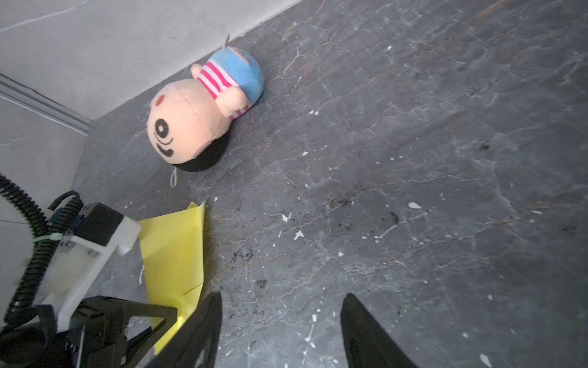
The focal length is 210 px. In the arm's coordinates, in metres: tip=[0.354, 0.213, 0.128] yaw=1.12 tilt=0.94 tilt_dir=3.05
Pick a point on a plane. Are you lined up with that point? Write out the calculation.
Plane: pixel (173, 254)
Where the gripper would land, going straight down: (334, 288)
Error right in the image ~ -0.180 m
Error up in the image ~ 0.033 m
Image right, in the arm's axes = (cos(yaw), sin(yaw)) = (cos(1.12), sin(1.12)) = (0.436, 0.900)
Image up, in the arm's axes = (-sin(yaw), cos(yaw)) = (-0.900, 0.436)
Move = error right * image right + error up * image up = -0.180 * (0.436, 0.900) + 0.033 * (-0.900, 0.436) = (-0.108, -0.148) m
Target = tip + move = (0.354, 0.213) + (-0.108, -0.148) = (0.246, 0.065) m
Distance to move = sqrt((-0.108)**2 + (-0.148)**2) = 0.183 m
Lined up (within 0.02 m)? 0.183 >= 0.02, so no
